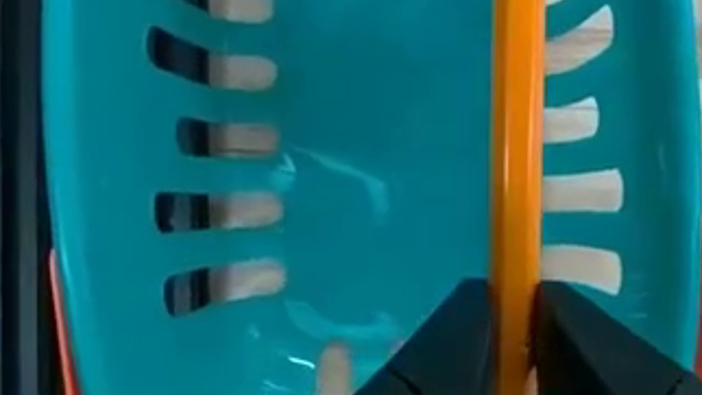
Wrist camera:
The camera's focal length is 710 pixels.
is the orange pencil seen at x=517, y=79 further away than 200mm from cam No.
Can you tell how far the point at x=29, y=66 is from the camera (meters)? Approx. 0.287m.
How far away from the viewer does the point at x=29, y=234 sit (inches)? Approx. 11.3in.
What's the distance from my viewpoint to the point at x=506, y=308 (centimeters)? Approx. 9.7cm.
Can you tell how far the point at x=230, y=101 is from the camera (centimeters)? Approx. 28.3cm.
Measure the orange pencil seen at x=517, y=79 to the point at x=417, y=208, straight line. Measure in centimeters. Approx. 18.7cm.
